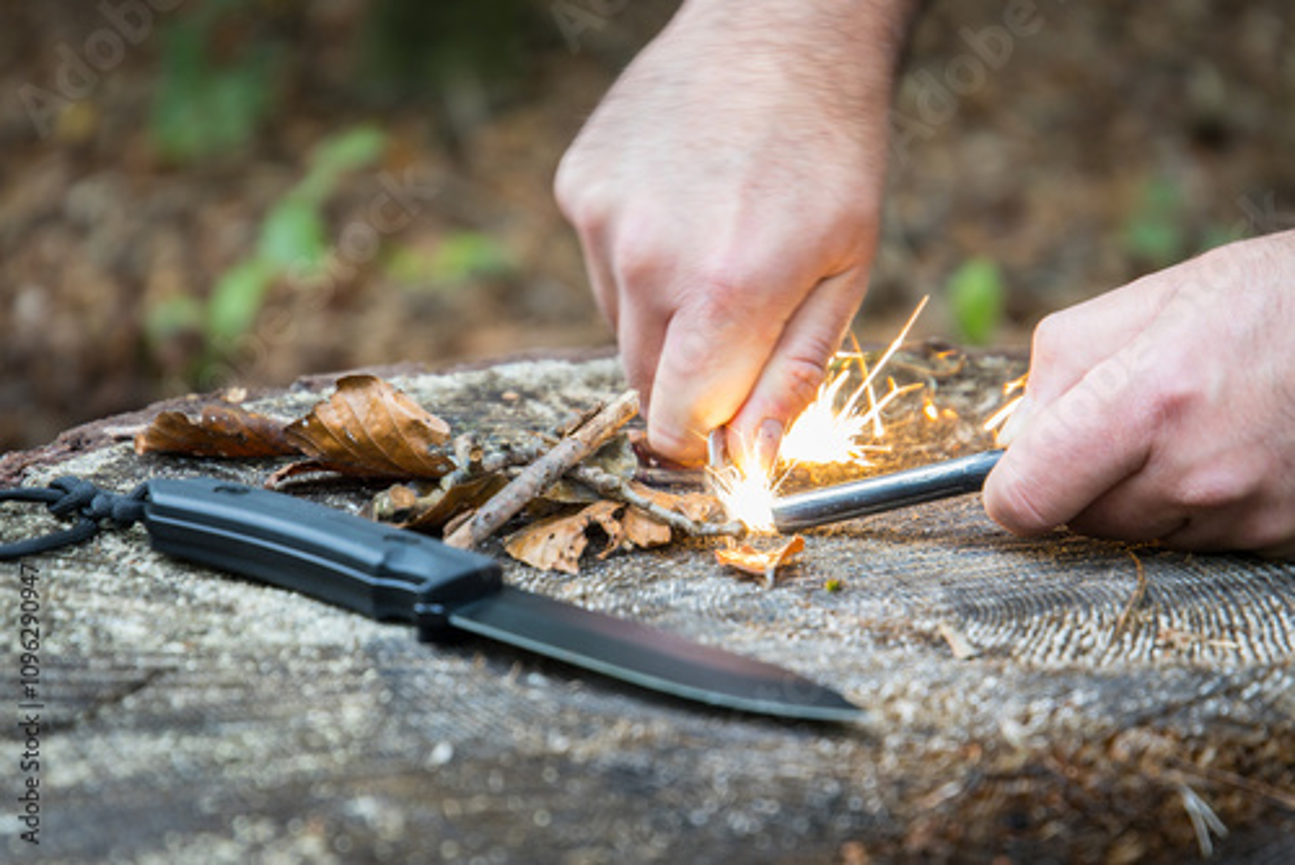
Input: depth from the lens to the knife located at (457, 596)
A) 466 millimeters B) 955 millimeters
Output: A)
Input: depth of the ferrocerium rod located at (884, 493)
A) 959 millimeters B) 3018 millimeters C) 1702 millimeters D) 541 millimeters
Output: D)
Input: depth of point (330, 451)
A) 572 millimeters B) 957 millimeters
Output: A)
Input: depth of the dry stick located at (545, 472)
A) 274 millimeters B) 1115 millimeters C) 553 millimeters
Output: C)
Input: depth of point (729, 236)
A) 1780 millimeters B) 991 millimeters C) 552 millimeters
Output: C)
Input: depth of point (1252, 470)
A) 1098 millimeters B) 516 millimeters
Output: B)
